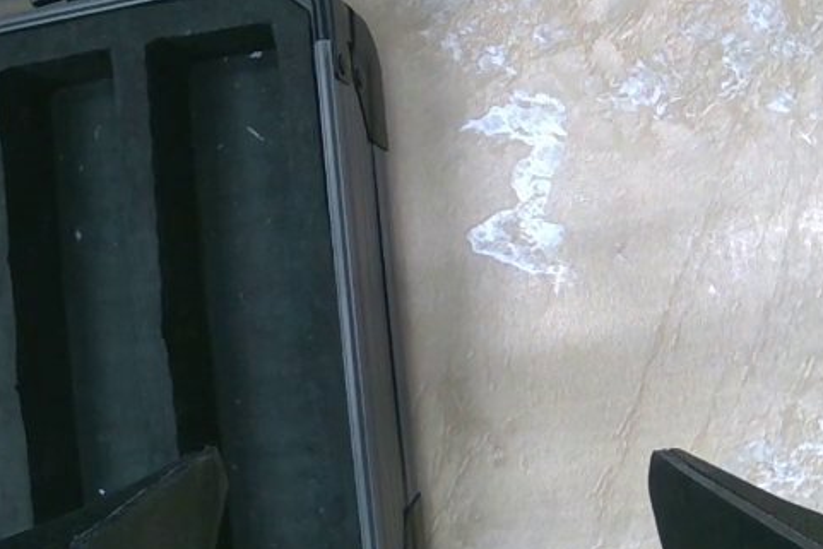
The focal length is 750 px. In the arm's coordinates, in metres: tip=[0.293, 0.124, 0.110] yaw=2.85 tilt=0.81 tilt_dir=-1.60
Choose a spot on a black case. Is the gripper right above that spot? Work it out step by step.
Black case: pixel (53, 286)
Where the gripper would land: (516, 402)
Gap right in the image ≈ -0.143 m
Gap up in the image ≈ 0.038 m
Image right, in the arm's axes = (cos(yaw), sin(yaw)) = (cos(2.85), sin(2.85)) = (-0.958, 0.287)
Image up, in the arm's axes = (-sin(yaw), cos(yaw)) = (-0.287, -0.958)
Move = gap right × image right + gap up × image up = -0.143 × (-0.958, 0.287) + 0.038 × (-0.287, -0.958) = (0.126, -0.077) m
Goal = tip + move = (0.293, 0.124) + (0.126, -0.077) = (0.419, 0.047) m
Distance to move = √(0.126² + (-0.077)²) = 0.148 m
Lined up (within 0.02 m)? 0.148 ≥ 0.02, so no
